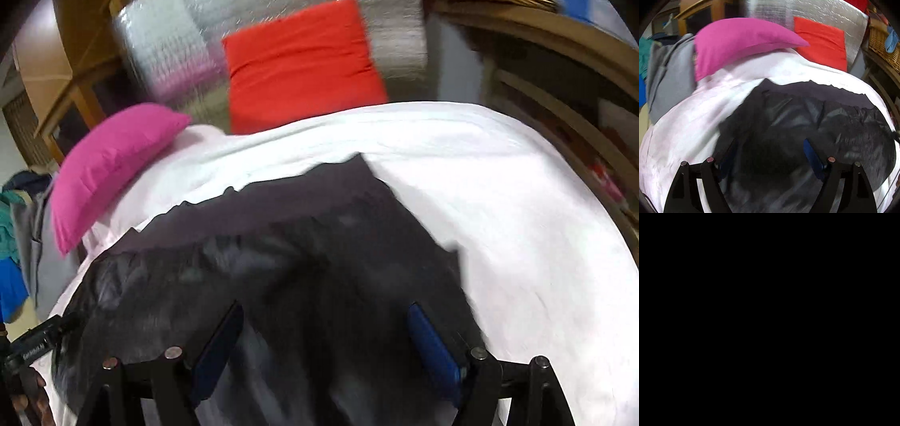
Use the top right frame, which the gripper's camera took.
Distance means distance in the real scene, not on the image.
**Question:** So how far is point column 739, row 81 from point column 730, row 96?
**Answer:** about 0.079 m

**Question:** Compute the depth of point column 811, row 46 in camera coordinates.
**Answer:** about 0.450 m

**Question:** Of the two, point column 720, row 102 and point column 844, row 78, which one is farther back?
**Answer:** point column 844, row 78

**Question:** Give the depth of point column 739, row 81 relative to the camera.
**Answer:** about 0.307 m

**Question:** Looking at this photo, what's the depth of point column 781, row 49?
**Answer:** about 0.319 m

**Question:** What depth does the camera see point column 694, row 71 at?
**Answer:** about 0.283 m

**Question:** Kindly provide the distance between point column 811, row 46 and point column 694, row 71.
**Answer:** about 0.599 m

